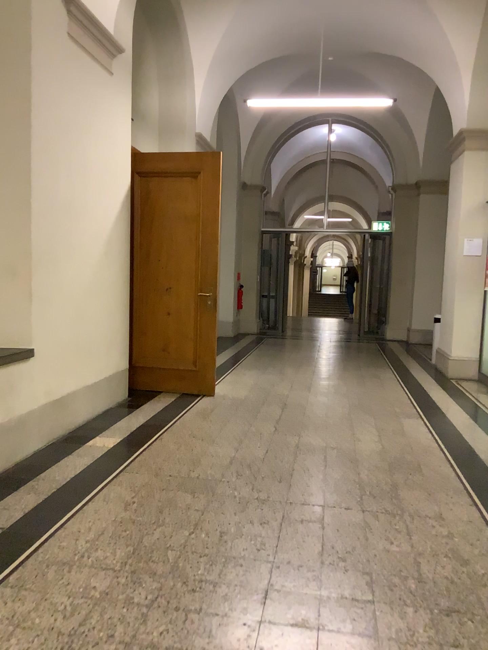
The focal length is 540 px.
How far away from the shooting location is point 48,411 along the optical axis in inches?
144

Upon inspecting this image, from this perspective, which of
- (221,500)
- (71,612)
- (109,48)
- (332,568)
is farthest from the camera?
(109,48)

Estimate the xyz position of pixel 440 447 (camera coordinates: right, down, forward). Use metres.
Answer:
(1.39, 0.91, 3.82)

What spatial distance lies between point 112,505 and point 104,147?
294 centimetres

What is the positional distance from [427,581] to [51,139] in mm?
3304

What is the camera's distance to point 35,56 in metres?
3.36

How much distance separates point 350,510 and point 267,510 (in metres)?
0.43

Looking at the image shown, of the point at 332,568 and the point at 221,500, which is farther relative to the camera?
the point at 221,500

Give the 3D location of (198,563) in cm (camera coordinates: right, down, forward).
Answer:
(-18, 101, 222)

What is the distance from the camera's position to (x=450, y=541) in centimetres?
250

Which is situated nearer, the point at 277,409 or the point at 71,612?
the point at 71,612

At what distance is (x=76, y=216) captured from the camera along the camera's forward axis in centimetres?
396

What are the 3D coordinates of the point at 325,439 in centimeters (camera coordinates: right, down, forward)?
(60, 89, 394)

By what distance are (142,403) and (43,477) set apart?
5.60 feet

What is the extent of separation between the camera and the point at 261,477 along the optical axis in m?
3.18

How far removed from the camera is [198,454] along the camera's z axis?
354 cm

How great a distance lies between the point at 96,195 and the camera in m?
4.30

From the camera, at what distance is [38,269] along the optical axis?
348 centimetres

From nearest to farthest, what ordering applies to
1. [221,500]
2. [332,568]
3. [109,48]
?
[332,568]
[221,500]
[109,48]

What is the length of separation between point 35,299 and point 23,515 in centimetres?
142

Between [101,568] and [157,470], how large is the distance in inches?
42.8

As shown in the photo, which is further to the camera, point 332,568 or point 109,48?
point 109,48

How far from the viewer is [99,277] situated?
4426 mm
